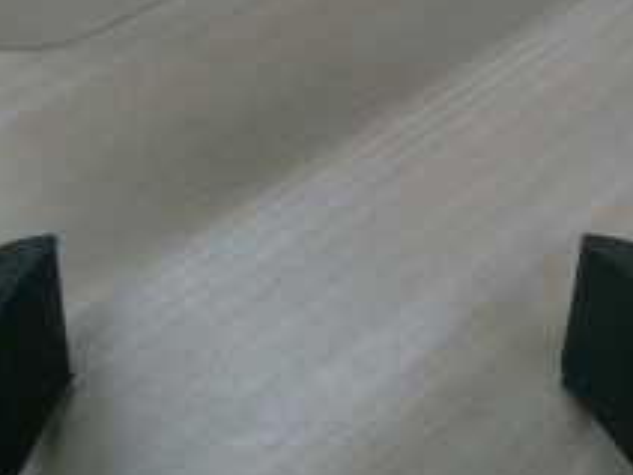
From where this photo was taken, how far away is the spot at pixel x=201, y=464? -> 96 mm
Which lies at a shorter distance from the camera: the spot at pixel x=117, y=416 or the spot at pixel x=628, y=13? -> the spot at pixel x=117, y=416
Depth check: which is nearer the camera, the spot at pixel x=55, y=368 or the spot at pixel x=434, y=333? -> the spot at pixel x=55, y=368
